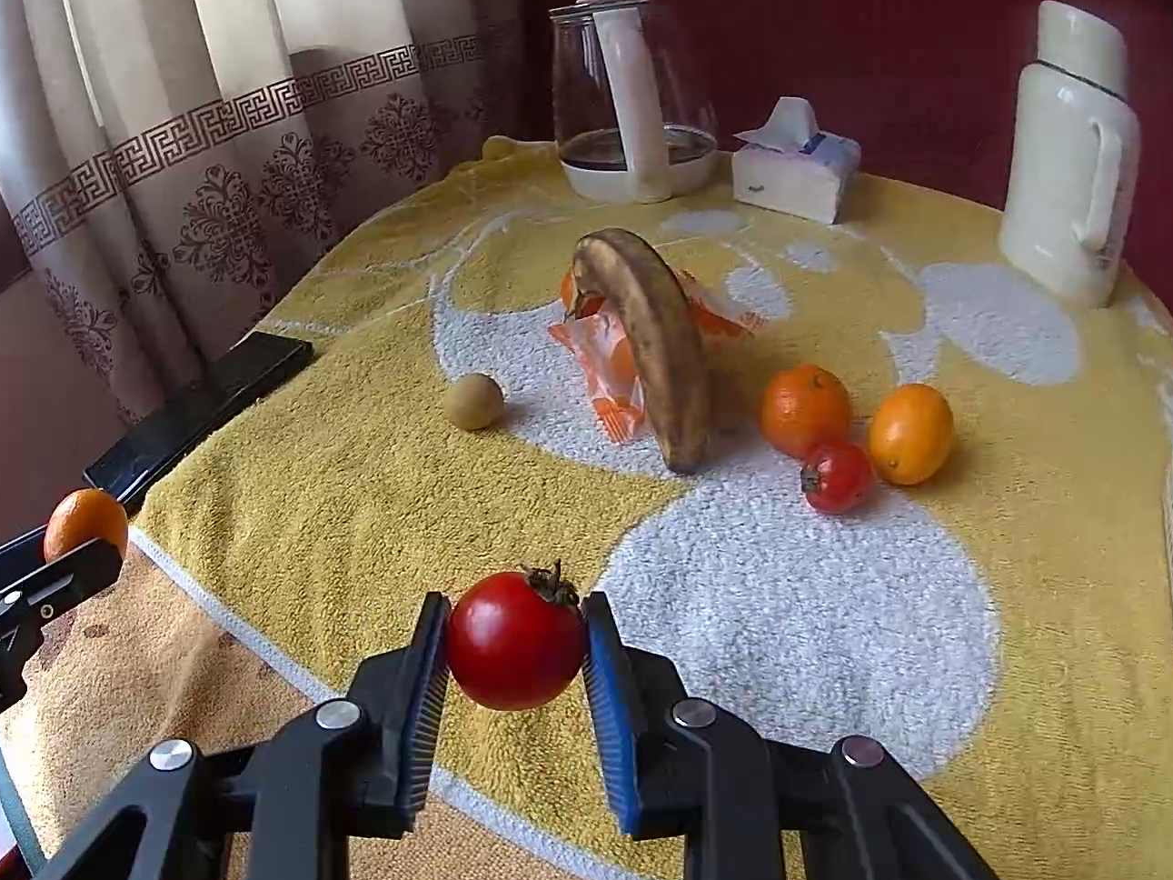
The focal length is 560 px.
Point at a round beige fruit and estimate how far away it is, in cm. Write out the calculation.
Position in the image: (477, 399)
Opposite edges: (443, 402), (505, 402)
Apparent size = 505 − 443 = 62 px
Physical size ≈ 2.9 cm
Distance = focal length × physical size ÷ apparent size = 560 × 2.9 ÷ 62 = 26.2 cm
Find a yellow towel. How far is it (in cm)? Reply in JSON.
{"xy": [354, 456], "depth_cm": 26.9}
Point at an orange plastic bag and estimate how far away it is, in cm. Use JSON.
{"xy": [602, 369], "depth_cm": 24.8}
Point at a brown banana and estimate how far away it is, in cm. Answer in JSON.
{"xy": [660, 342], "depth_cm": 20.0}
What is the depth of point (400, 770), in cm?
7.0
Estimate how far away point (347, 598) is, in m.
0.205
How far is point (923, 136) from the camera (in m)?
0.600
